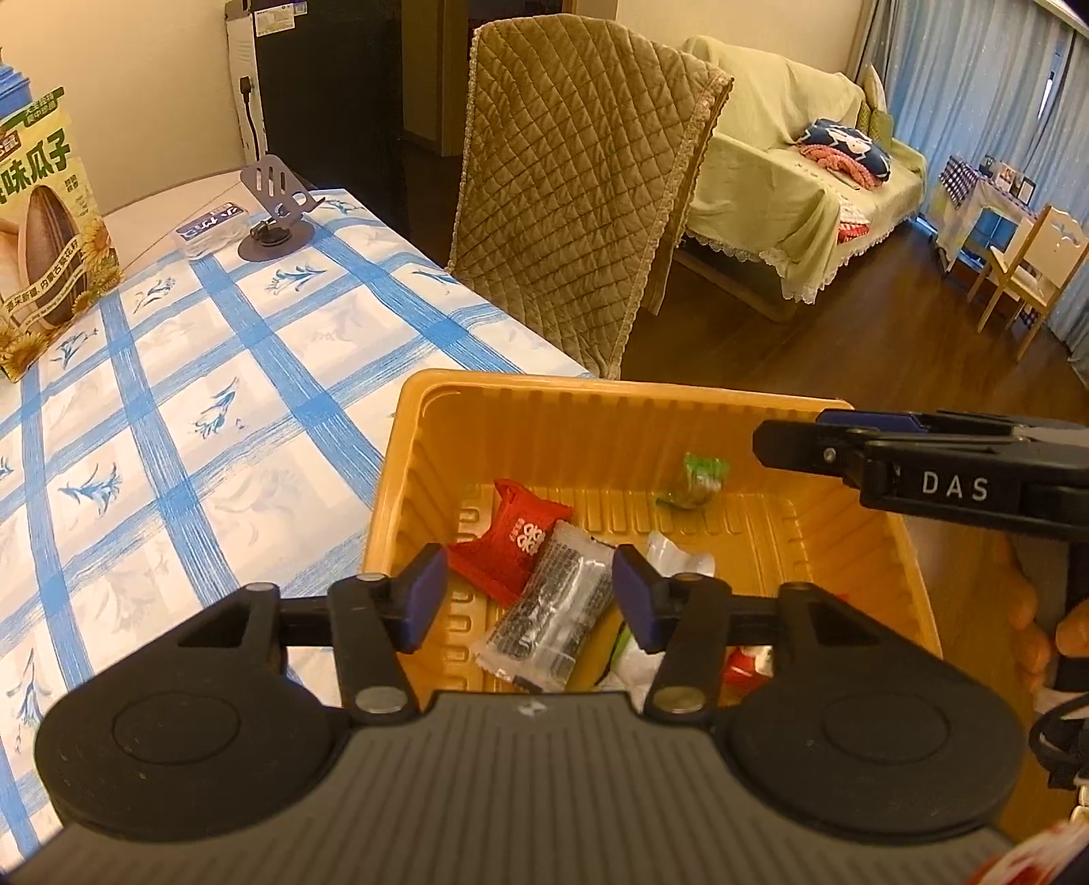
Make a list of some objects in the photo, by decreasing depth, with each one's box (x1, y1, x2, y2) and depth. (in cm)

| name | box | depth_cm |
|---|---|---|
| blue patterned pillow | [798, 118, 891, 182] | 186.3 |
| brown quilted chair | [449, 14, 732, 378] | 66.7 |
| orange plastic basket | [363, 370, 941, 703] | 28.6 |
| clear plastic snack packet | [658, 453, 729, 509] | 28.1 |
| red snack packet | [447, 479, 572, 607] | 25.0 |
| clear plastic snack packet | [473, 521, 613, 692] | 21.9 |
| white plastic wrapper | [597, 531, 715, 712] | 21.3 |
| red snack packet | [722, 646, 773, 696] | 20.9 |

